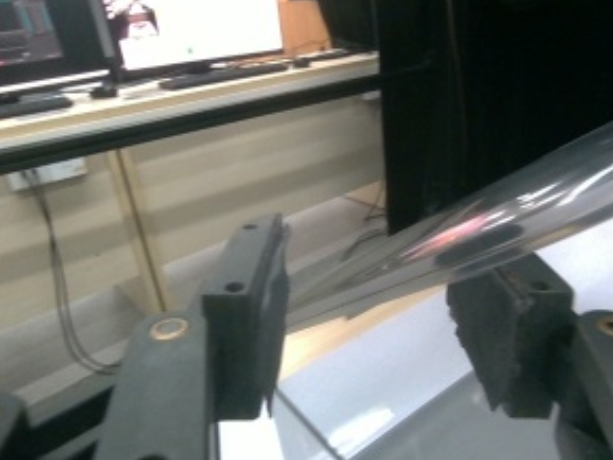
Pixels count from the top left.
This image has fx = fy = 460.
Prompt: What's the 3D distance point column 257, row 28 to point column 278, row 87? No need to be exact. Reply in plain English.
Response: I get 0.7 m.

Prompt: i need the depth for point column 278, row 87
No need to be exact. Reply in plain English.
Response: Roughly 1.1 m from the viewpoint.

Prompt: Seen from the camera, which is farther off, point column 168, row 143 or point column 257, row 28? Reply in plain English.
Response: That would be point column 257, row 28.

